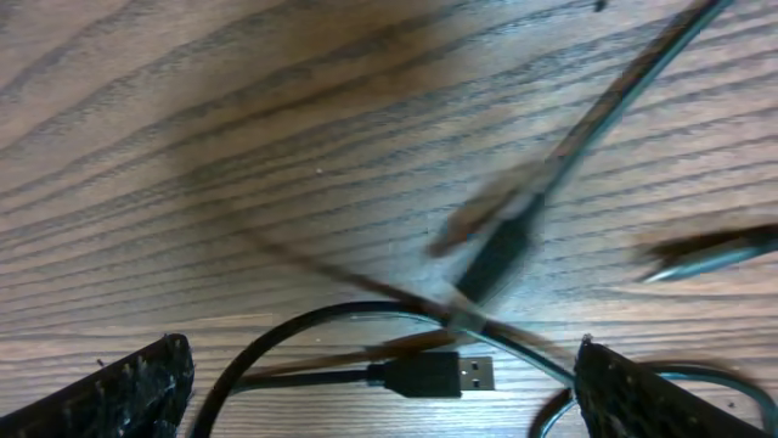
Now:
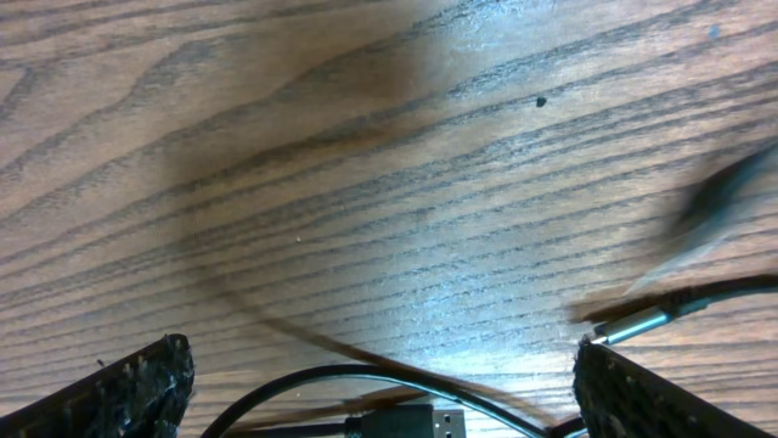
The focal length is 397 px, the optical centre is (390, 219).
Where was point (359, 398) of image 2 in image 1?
[381, 345]
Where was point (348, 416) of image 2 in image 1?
[370, 363]
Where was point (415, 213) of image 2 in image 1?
[447, 141]
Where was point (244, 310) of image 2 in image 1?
[263, 249]
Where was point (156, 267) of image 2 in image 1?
[168, 201]
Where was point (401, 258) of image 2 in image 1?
[431, 193]
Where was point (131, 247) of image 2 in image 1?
[142, 179]
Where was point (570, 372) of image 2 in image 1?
[608, 322]
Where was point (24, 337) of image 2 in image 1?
[40, 275]
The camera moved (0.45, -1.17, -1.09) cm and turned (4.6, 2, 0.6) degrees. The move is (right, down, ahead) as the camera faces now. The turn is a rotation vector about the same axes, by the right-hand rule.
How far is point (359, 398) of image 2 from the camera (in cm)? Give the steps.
Match in image 1: (381, 345)
Lens distortion: small
Without the rotation = (381, 345) rotated by (-4.6, -2, -0.6) degrees = (368, 381)
Parallax in y = 381 - 398 = -17 px
Pixels from centre = 381 - 219 = 162 px
Depth = (focal length × move down - pixels from centre × move ahead) / parallax = (397 × (-1.17) - 162 × (-1.09)) / (-17) = (-464.49 - (-176.58)) / (-17) = -287.91 / (-17) = 16.9 cm
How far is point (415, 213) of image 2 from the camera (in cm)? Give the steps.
Match in image 1: (447, 141)
Lens distortion: small
Without the rotation = (447, 141) rotated by (-4.6, -2, -0.6) degrees = (432, 173)
Parallax in y = 173 - 213 = -40 px
Pixels from centre = 173 - 219 = -46 px
Depth = (focal length × move down - pixels from centre × move ahead) / parallax = (397 × (-1.17) - (-46) × (-1.09)) / (-40) = (-464.49 - 50.14) / (-40) = -514.63 / (-40) = 12.9 cm
